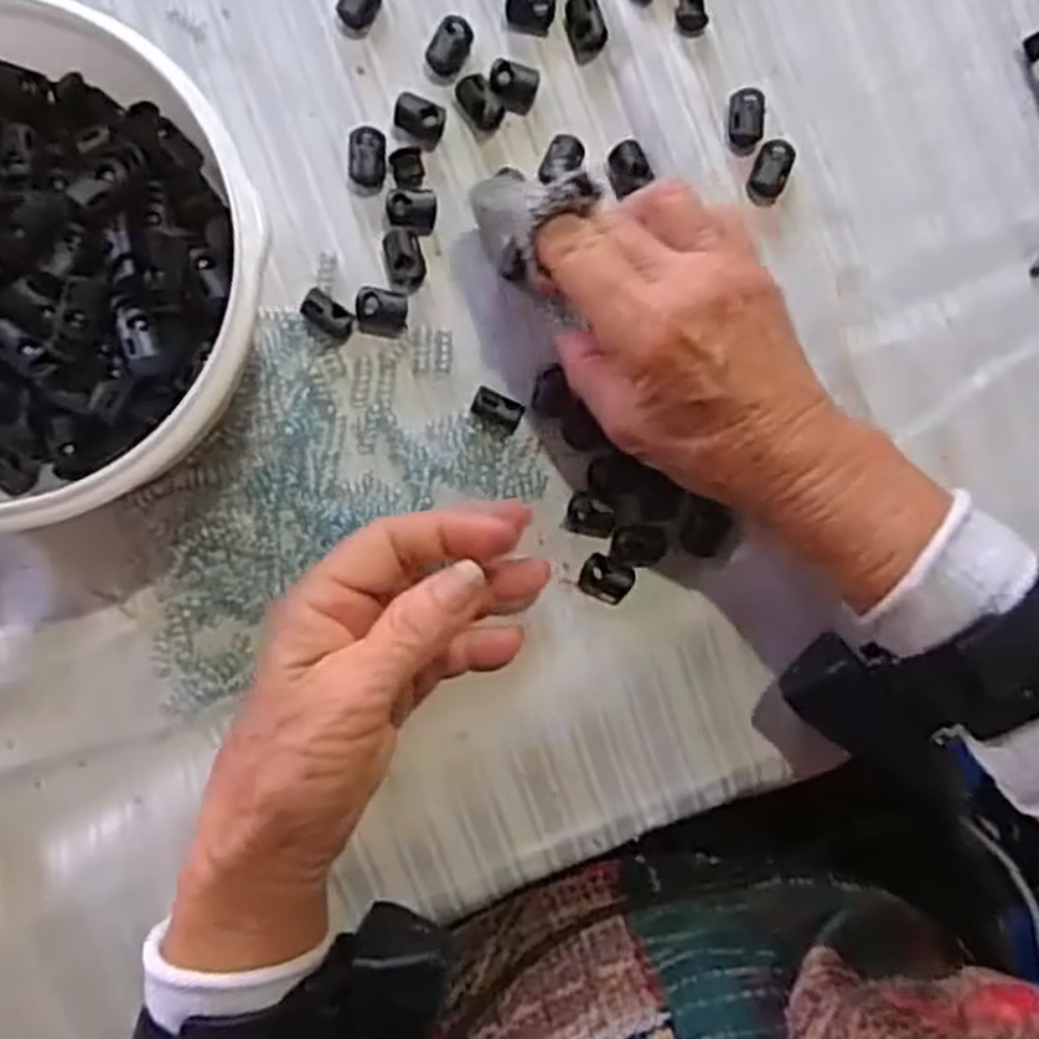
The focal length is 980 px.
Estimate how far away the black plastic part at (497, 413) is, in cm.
37.8
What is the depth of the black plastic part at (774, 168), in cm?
38.6
